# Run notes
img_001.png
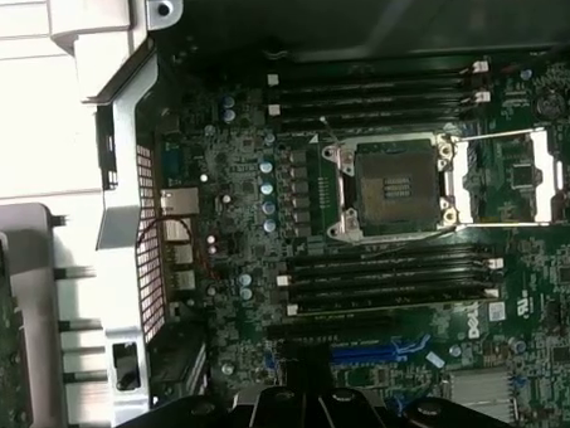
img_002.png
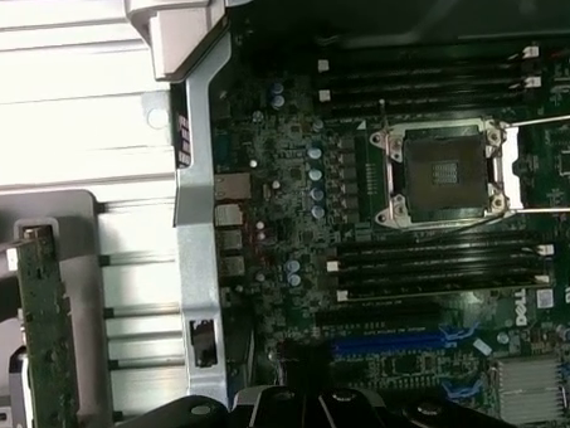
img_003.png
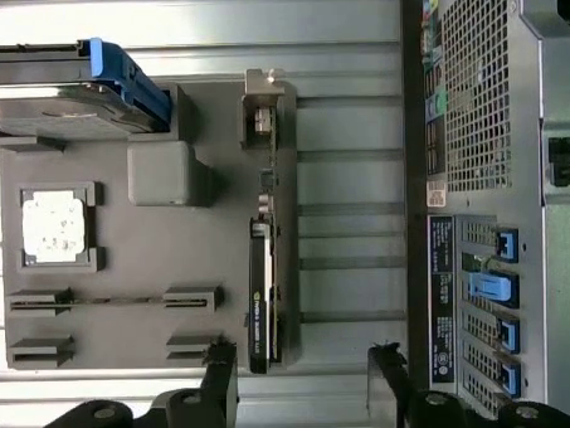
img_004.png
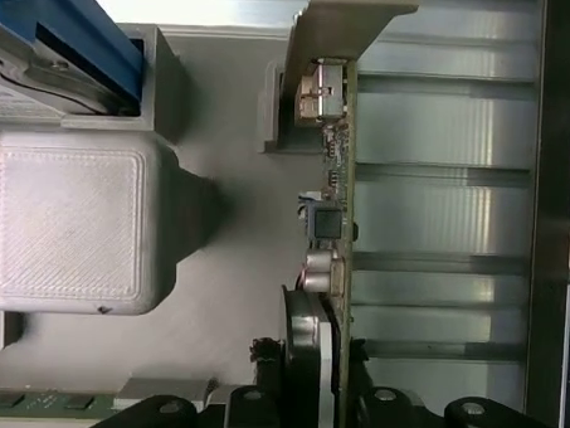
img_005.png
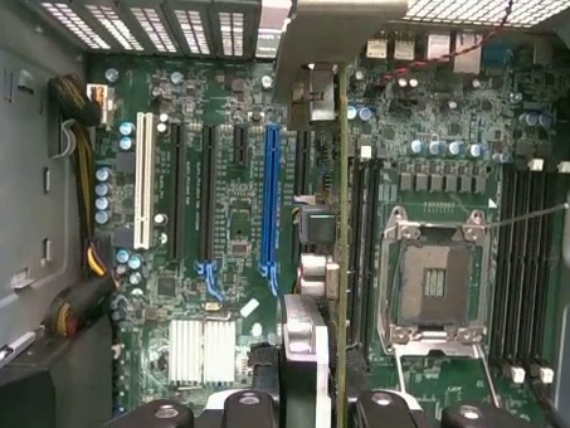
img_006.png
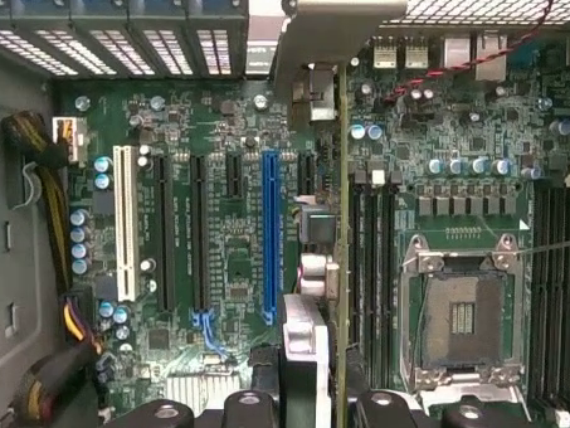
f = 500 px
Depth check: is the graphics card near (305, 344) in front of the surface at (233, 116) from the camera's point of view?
Yes.
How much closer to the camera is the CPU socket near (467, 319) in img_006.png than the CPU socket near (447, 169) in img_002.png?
4.9 cm.
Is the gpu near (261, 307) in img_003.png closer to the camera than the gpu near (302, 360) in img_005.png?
No.
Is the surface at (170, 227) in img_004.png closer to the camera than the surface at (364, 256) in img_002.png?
Yes.
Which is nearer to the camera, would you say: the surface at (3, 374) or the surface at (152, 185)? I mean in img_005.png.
The surface at (3, 374).
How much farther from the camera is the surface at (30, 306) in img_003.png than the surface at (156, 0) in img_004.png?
11.4 cm.
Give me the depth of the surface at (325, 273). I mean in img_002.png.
About 35.2 cm.
